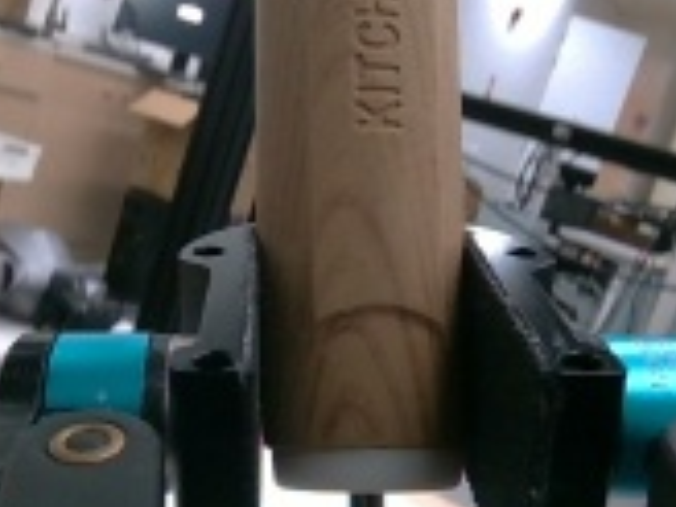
From the viewpoint of this photo, the point at (438, 35) is 0.3ft away.
The point at (212, 426) lies at roughly 0.2ft from the camera.
Relative to the camera, the point at (88, 150) sits at a depth of 11.2ft.
The point at (129, 30) appears at a camera distance of 12.1ft.
The point at (513, 35) lies at roughly 19.6ft from the camera.
Between the point at (492, 6) and the point at (55, 302), the nearer to the camera turns out to be the point at (55, 302).
The distance from the point at (492, 6) to the point at (212, 426) is 20.5ft.
